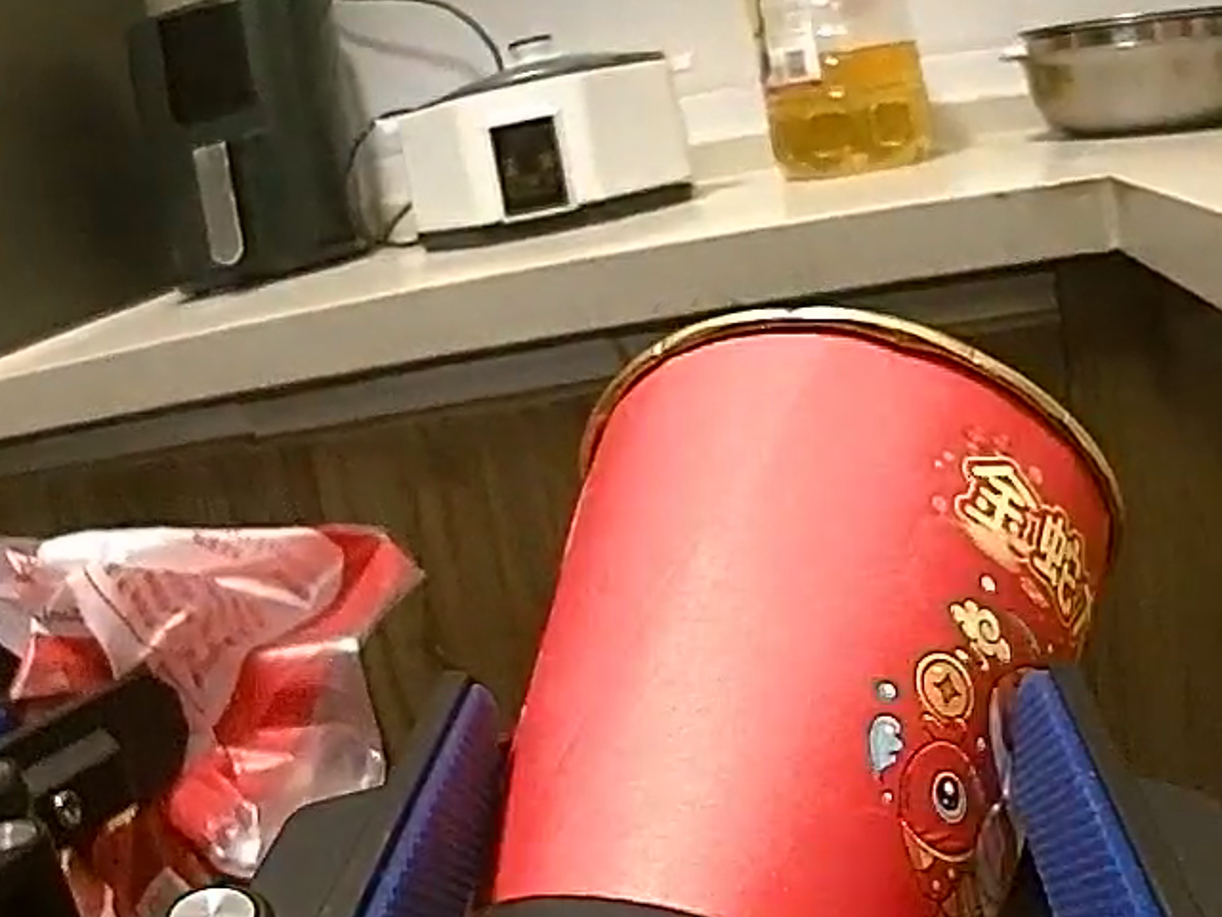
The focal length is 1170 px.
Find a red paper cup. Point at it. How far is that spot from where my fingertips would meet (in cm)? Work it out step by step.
Where the fingertips would meet: at (764, 728), depth ~ 12.9 cm
Red paper cup: at (810, 646), depth ~ 11.2 cm
Forward = object depth - fingertip depth = 11.2 - 12.9 = -1.7 cm
Right of the fingertips ~ 0.4 cm
Down from the fingertips ~ -1.3 cm
Total distance = sqrt(forward**2 + right**2 + down**2) = sqrt((-1.7)**2 + 0.4**2 + (-1.3)**2) = 2.2 cm
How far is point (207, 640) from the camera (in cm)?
17.3
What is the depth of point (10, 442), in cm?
80.8
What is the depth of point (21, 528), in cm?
82.8
